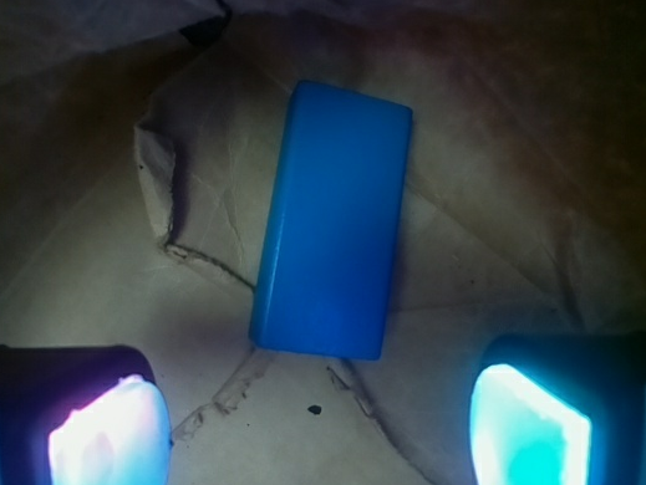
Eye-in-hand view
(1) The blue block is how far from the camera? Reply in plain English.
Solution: Somewhere near 93 millimetres.
